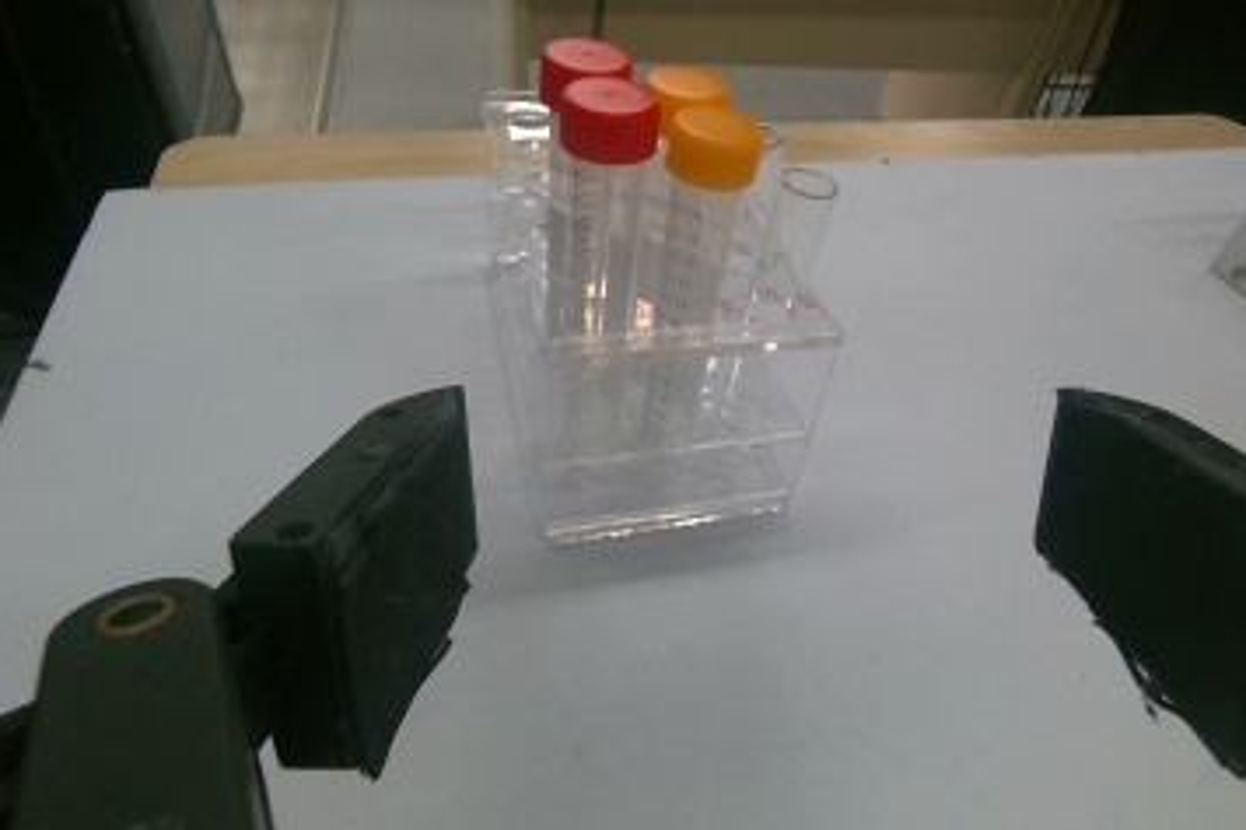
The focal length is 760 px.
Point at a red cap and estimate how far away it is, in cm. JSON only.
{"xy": [610, 110], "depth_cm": 15.4}
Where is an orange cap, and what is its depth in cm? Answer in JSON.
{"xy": [712, 159], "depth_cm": 16.2}
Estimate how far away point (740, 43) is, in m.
1.506
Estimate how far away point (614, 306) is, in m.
0.191
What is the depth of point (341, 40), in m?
2.302
